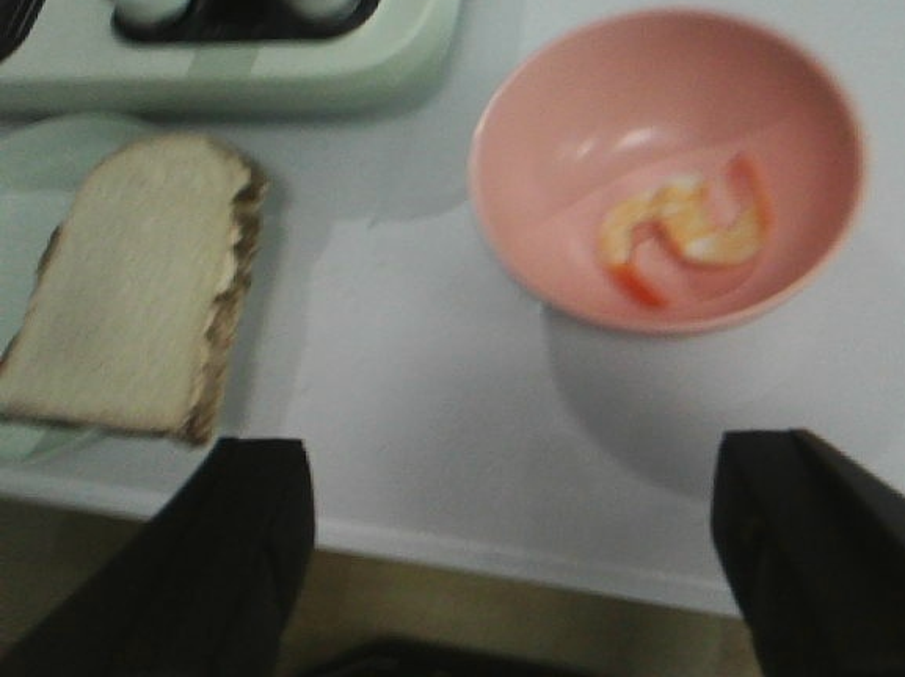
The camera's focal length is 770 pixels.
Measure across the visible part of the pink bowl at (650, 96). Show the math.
True size ≈ 13.1 cm
Edge pixels: (471, 170), (861, 170)
Size in pixels = 861 - 471 = 390 px
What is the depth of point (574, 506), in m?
0.287
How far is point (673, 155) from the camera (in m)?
0.322
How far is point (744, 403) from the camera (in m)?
0.288
